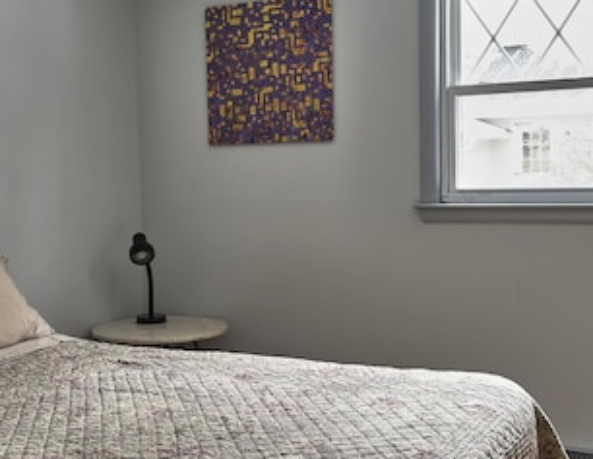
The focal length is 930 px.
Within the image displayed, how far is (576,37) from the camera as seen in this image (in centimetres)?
361

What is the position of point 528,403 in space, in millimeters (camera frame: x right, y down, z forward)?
(618, 468, 2501)

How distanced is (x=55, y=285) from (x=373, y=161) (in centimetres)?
143

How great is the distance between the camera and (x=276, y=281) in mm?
4101

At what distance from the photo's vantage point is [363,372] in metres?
2.82

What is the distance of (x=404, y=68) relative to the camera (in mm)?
3795

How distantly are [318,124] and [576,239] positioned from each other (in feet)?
3.76

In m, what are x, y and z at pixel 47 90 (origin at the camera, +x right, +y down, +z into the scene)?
(-1.03, -0.58, 3.81)

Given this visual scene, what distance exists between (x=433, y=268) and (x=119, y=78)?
1.67 m

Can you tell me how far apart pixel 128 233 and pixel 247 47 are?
1.01 metres

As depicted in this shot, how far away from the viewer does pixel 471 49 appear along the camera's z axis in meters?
3.78

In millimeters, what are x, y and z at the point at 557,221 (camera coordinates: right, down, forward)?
(976, -26, 3560)

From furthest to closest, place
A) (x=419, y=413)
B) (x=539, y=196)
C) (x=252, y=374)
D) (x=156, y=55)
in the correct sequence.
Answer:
(x=156, y=55) > (x=539, y=196) > (x=252, y=374) > (x=419, y=413)

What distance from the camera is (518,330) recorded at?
3657 mm

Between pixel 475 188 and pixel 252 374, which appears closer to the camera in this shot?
pixel 252 374

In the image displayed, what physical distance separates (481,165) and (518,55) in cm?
44

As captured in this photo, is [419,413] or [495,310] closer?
[419,413]

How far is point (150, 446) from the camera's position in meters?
2.13

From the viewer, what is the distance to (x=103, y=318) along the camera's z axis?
4.14 metres

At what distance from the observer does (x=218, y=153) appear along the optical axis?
4.20 meters

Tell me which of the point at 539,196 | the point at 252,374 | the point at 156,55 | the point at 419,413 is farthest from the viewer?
the point at 156,55

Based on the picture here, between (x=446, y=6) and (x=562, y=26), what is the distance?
45cm
